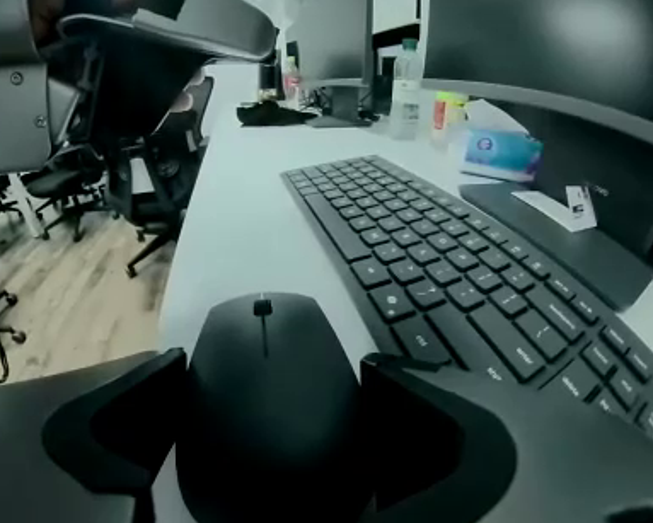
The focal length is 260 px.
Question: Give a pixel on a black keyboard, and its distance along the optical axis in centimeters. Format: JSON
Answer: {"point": [459, 275], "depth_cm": 14}

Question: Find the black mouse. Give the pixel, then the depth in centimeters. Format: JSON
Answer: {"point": [261, 360], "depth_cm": 10}

